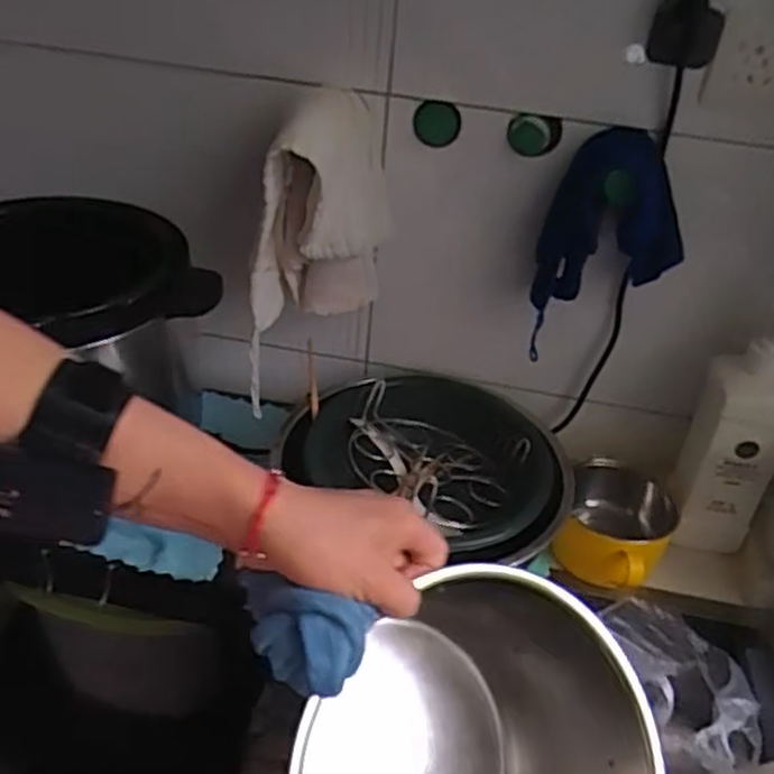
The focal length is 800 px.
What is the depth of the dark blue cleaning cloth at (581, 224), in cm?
74.1
